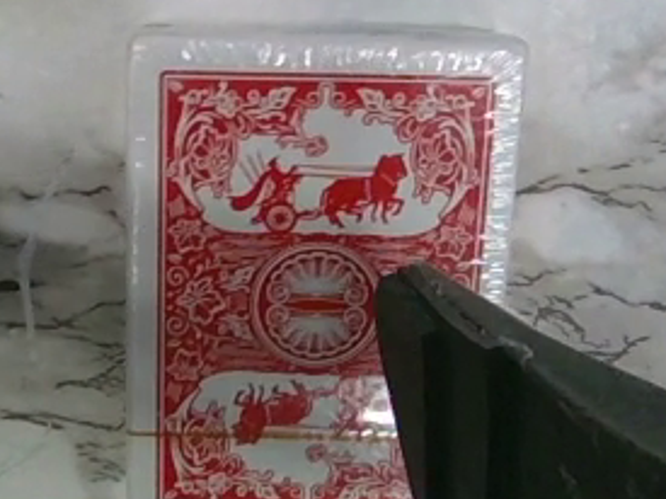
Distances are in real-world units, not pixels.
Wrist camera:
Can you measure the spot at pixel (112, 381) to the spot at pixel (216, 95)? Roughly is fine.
about 0.07 metres
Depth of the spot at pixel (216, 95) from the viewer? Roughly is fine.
about 0.15 metres
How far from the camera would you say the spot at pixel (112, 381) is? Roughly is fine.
about 0.19 metres
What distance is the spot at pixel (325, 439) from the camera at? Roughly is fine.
about 0.17 metres
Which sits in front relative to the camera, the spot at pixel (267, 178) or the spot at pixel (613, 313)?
the spot at pixel (267, 178)
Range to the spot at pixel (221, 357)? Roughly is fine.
about 0.17 metres
